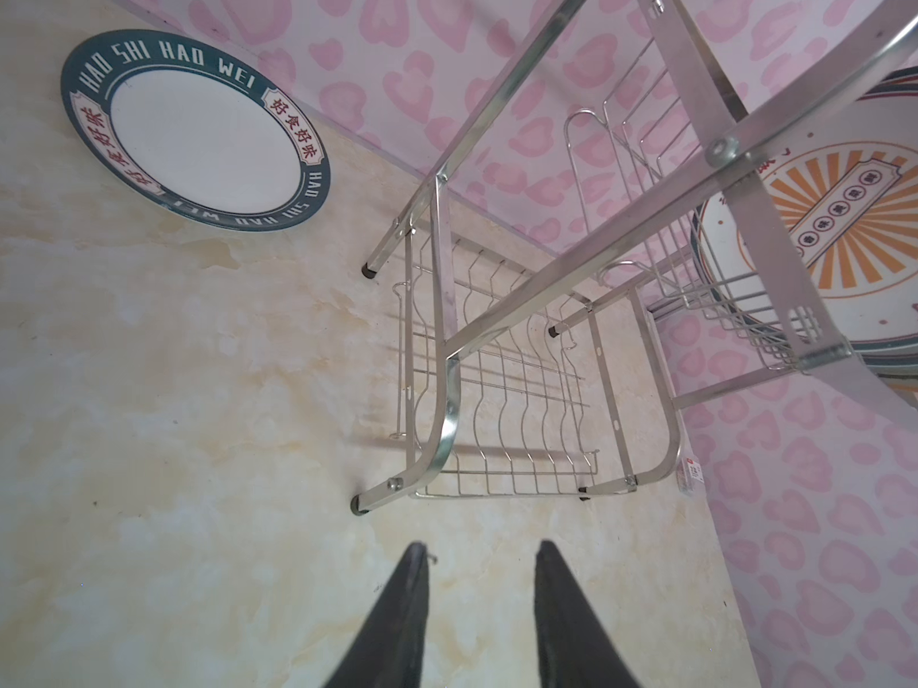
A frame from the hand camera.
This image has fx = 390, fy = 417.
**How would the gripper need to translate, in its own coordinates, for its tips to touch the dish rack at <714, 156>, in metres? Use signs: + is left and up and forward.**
[-0.084, +0.082, +0.085]

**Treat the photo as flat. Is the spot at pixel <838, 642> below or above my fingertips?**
below

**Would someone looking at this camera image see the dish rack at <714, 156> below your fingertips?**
no

